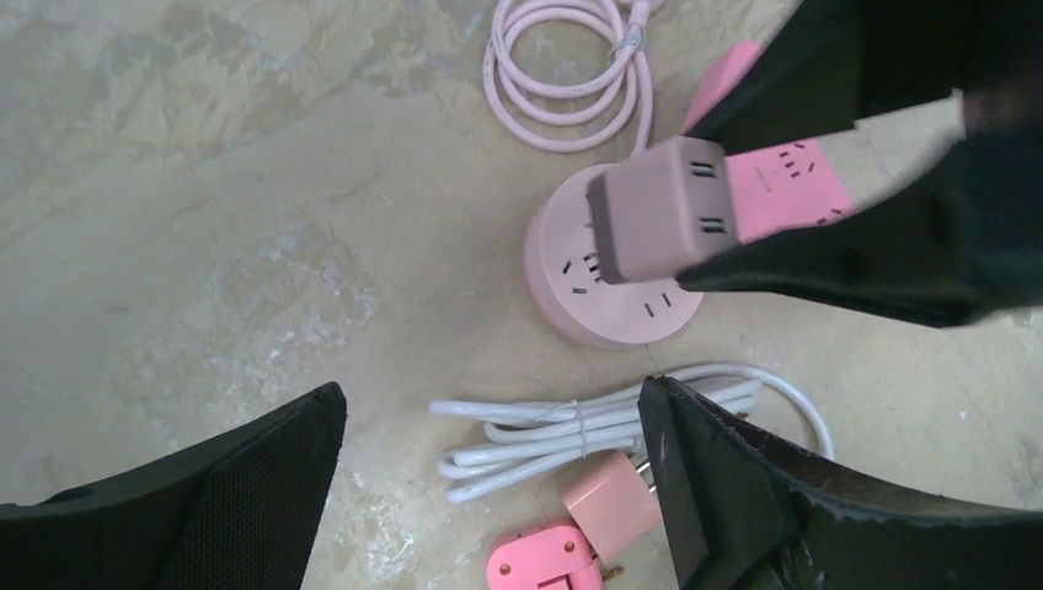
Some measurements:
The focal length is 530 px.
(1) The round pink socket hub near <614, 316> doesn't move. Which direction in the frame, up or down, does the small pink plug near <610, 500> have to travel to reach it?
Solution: up
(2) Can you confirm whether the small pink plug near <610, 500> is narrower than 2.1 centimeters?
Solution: No.
